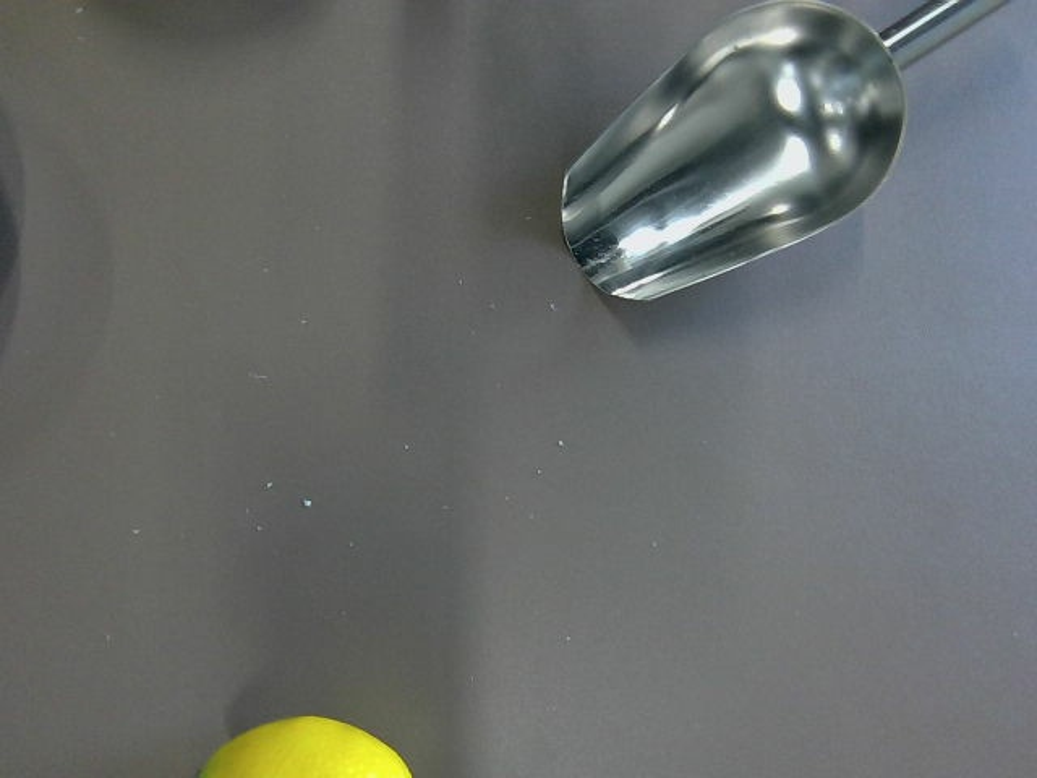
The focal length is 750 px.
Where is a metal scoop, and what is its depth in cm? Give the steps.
Position in the image: (738, 154)
Endpoints: (709, 34), (853, 208)
Apparent size = sqrt((853 - 709)^2 + (208 - 34)^2) = 226 px
Physical size: about 9.6 cm
Depth = focal length * physical size / apparent size = 750 * 9.6 / 226 = 31.9 cm
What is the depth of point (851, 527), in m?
0.34
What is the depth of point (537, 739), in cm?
33.6
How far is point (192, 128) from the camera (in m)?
0.36
